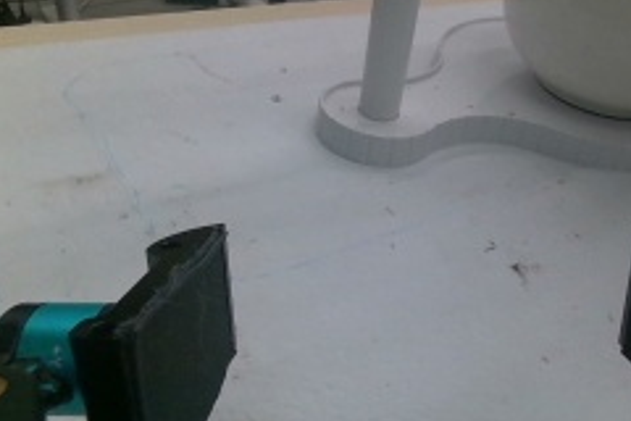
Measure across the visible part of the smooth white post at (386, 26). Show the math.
True span ≈ 1.8 cm
Opposite edges: (372, 24), (413, 32)
Apparent span = √((413 − 372)² + (32 − 24)²) = 42 px
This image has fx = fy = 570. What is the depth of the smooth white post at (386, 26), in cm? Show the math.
Distance from the camera = focal length × true span / apparent span = 570 × 1.8 / 42 = 24.4 cm
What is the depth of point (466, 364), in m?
0.19
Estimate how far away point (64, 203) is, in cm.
21.6
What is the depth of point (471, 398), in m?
0.18
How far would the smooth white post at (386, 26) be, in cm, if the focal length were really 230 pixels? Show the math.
Distance from the camera = focal length × true span / apparent span = 230 × 1.8 / 42 = 9.9 cm
